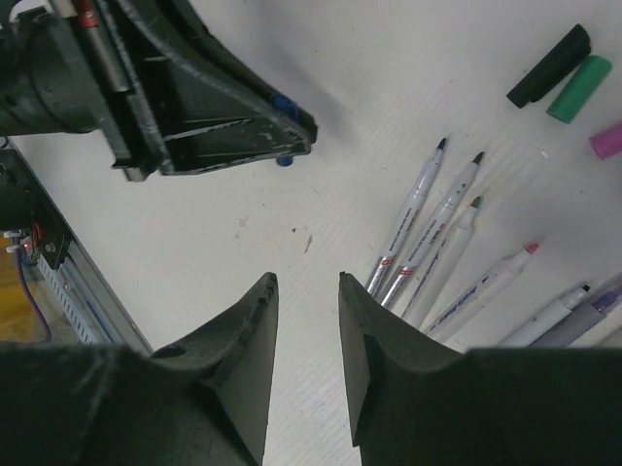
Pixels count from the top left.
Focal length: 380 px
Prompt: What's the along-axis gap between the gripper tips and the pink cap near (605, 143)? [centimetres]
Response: 6.6 centimetres

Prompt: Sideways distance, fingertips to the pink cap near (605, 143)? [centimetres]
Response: 14.1 centimetres to the right

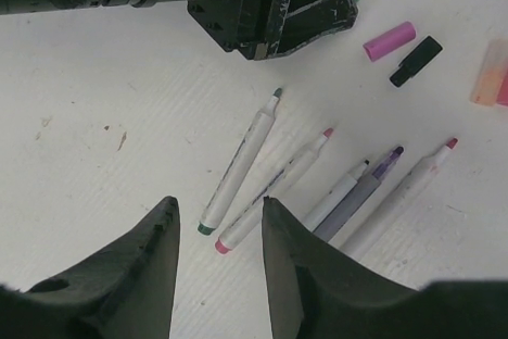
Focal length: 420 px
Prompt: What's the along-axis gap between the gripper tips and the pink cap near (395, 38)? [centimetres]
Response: 14.2 centimetres

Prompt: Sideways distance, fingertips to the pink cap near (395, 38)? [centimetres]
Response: 10.7 centimetres to the right

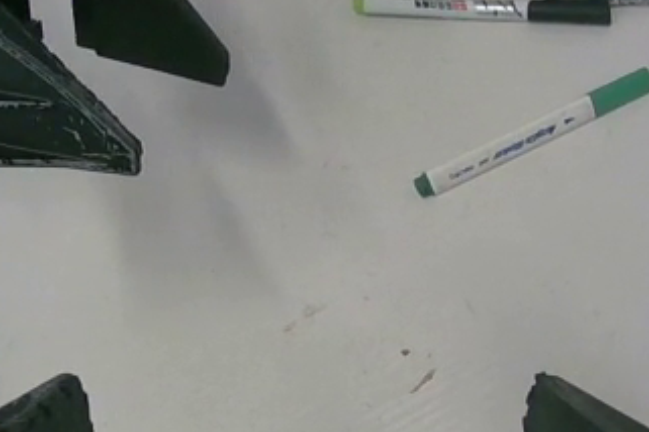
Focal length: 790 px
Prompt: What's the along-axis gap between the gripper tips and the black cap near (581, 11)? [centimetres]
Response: 28.5 centimetres

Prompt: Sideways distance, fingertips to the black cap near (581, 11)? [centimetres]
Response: 13.5 centimetres to the right

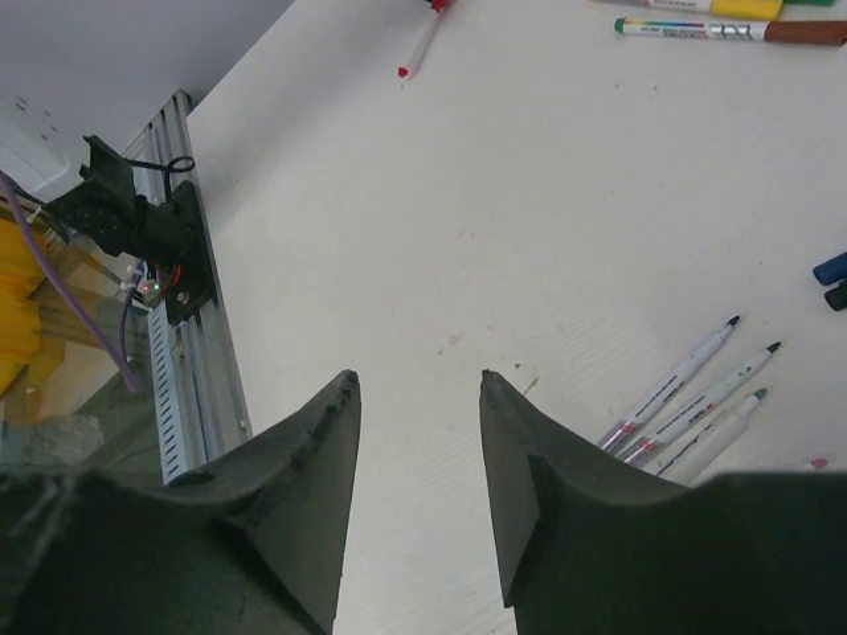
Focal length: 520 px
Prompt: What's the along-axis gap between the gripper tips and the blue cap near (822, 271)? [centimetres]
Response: 10.0 centimetres

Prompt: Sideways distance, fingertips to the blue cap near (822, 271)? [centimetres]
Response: 20.0 centimetres to the right

